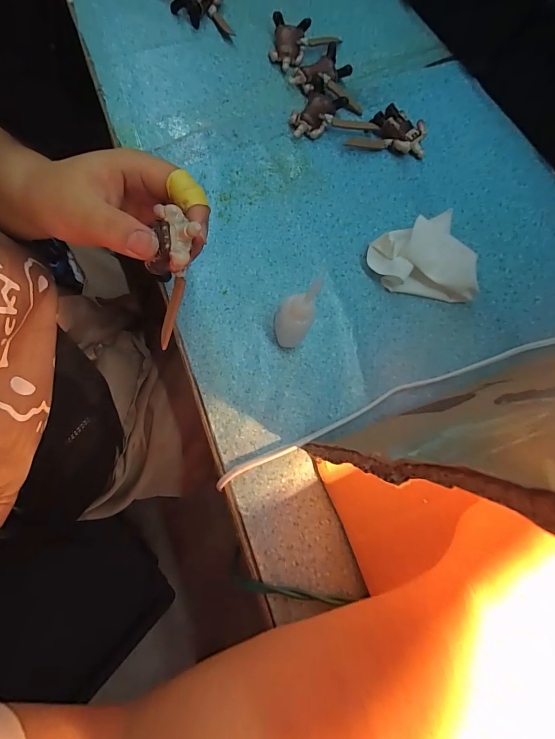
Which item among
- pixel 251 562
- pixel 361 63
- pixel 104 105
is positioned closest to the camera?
pixel 251 562

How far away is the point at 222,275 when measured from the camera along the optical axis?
11.75 inches

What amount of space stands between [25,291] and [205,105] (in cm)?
25.4

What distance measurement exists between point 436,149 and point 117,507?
515 millimetres

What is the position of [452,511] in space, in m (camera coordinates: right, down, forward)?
(0.114, 0.090, 0.291)

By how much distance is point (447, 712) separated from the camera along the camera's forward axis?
20.2cm

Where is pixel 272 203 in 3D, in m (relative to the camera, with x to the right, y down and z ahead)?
(-0.006, -0.157, 0.318)

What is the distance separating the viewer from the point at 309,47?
1.101 feet

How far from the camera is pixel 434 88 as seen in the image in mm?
363

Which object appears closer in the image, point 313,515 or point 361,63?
point 313,515

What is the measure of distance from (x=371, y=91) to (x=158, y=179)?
30.2 cm

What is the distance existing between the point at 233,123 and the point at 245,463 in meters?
0.314

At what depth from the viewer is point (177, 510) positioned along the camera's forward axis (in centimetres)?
100.3

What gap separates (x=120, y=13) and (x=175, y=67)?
0.358 ft

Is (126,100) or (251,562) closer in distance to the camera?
(251,562)

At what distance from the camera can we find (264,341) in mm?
298

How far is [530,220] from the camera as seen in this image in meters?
0.354

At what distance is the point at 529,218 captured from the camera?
13.96 inches

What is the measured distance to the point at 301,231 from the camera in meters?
0.318

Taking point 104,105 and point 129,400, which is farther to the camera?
point 129,400

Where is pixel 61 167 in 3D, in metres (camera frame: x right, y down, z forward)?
(-0.132, -0.123, 0.187)

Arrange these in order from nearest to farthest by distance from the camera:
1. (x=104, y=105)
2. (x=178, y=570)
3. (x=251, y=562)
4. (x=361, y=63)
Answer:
1. (x=251, y=562)
2. (x=104, y=105)
3. (x=361, y=63)
4. (x=178, y=570)

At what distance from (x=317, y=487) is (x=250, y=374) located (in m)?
0.093
